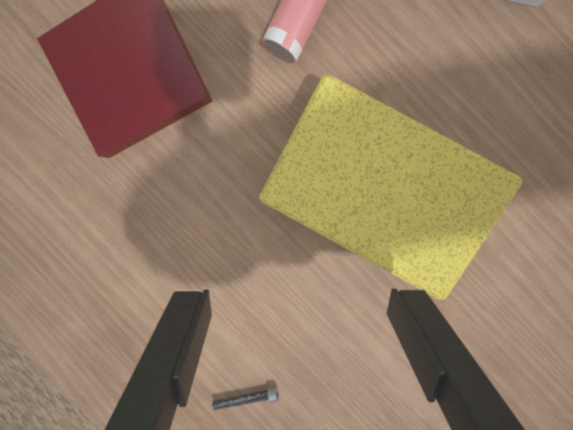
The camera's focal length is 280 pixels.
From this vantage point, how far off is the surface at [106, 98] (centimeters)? From where the picture was taken, the surface at [106, 98] is about 16.7 cm away.
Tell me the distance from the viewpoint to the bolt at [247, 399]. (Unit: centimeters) The camera sees the bolt at [247, 399] at a depth of 18.3 cm.
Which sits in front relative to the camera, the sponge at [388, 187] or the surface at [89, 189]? Checking the sponge at [388, 187] against the surface at [89, 189], the one with less depth is the sponge at [388, 187].
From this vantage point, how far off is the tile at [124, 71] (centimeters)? From the viewpoint of this photo, the tile at [124, 71] is 16.5 cm away.
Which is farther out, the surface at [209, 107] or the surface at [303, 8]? Comparing the surface at [209, 107] with the surface at [303, 8], the object at greater depth is the surface at [209, 107].
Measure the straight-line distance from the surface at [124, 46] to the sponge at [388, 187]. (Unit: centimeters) In the real scene, the surface at [124, 46] and the sponge at [388, 187] are separated by 16.7 cm, point to point.
